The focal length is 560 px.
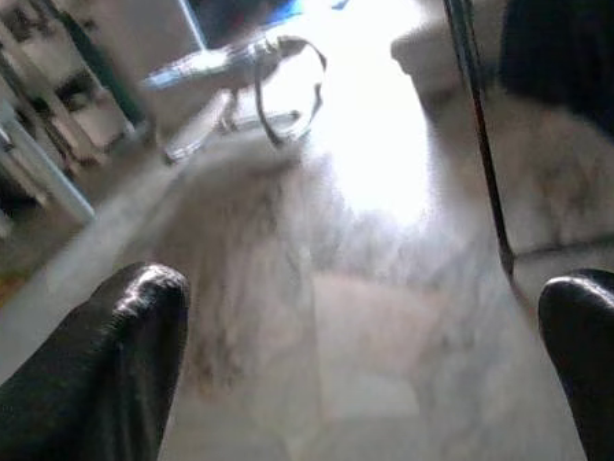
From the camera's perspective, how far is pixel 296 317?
3.442 feet

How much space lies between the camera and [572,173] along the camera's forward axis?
106.2cm

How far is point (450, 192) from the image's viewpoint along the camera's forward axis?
115.4 centimetres

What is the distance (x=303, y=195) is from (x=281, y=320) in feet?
1.319

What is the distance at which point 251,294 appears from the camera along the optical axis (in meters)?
1.155

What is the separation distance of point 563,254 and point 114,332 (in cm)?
95.5

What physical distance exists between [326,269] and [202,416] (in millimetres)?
370

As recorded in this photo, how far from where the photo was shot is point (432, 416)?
31.06 inches

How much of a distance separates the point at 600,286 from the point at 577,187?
3.473ft

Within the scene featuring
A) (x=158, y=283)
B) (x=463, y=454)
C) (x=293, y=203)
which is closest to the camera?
(x=158, y=283)

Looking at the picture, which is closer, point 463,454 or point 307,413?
point 463,454

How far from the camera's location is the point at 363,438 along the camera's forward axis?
0.807 meters

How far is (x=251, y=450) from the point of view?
0.866 m

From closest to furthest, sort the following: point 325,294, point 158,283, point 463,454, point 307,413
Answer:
point 158,283
point 463,454
point 307,413
point 325,294

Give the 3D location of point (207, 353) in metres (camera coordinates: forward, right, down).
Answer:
(1.071, -0.192, 0.241)

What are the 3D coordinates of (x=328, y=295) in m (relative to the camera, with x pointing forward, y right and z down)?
(1.061, 0.042, 0.128)

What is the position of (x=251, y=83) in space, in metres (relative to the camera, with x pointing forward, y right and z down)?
(1.505, -0.146, -0.390)

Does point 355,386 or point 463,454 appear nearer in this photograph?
point 463,454

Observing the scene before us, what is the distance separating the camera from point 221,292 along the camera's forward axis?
3.924ft

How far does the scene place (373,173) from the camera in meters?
1.321

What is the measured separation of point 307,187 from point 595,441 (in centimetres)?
131.4

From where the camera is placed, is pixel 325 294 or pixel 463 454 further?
pixel 325 294
